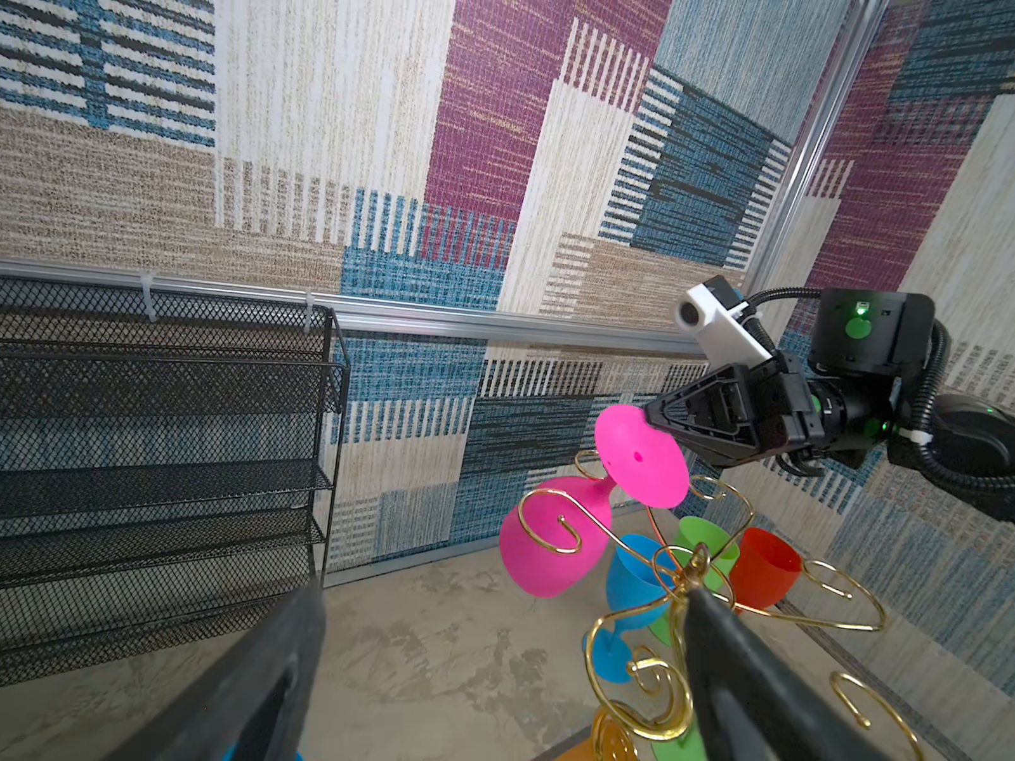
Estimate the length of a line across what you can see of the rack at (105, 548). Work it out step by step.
Physical span ≈ 36.4 cm
Opposite edges: (133, 282), (133, 654)
Span in the image = 654 − 282 = 372 px
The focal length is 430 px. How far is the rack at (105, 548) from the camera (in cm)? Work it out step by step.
Distance from the camera = focal length × physical span / span in the image = 430 × 36.4 / 372 = 42.1 cm
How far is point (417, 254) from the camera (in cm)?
52.0
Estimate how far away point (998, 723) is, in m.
0.588
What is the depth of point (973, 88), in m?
0.604
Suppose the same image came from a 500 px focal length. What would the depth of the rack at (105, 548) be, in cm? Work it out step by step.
Distance from the camera = focal length × physical span / span in the image = 500 × 36.4 / 372 = 48.9 cm
